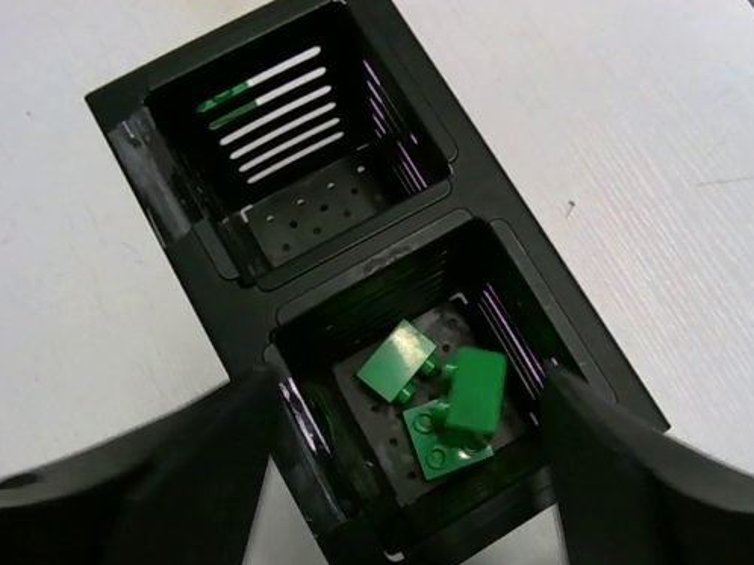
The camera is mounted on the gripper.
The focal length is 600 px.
fingertips to the small green lego at [406, 355] along approach axis: 2.4 inches
fingertip distance (the black container at [329, 203]): 6.7 inches
